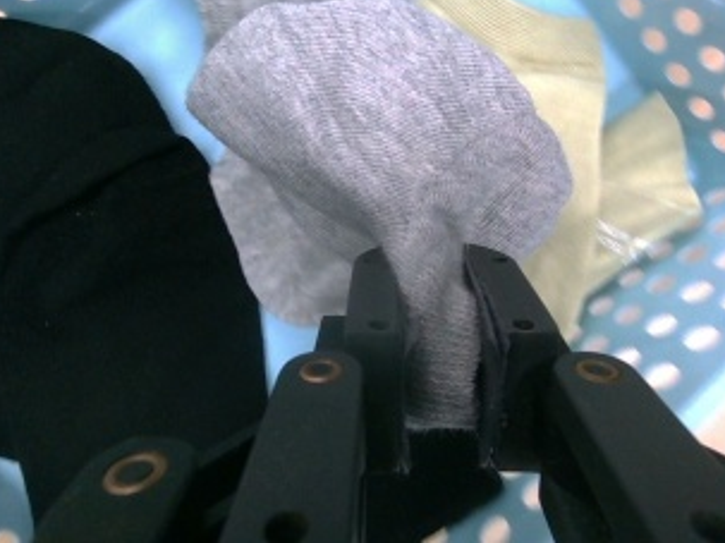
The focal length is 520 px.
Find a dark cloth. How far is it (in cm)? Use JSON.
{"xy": [68, 321], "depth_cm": 16.4}
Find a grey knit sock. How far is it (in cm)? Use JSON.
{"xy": [379, 120], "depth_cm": 10.0}
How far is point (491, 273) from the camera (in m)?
0.10
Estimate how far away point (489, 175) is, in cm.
11.7
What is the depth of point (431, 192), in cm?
10.3
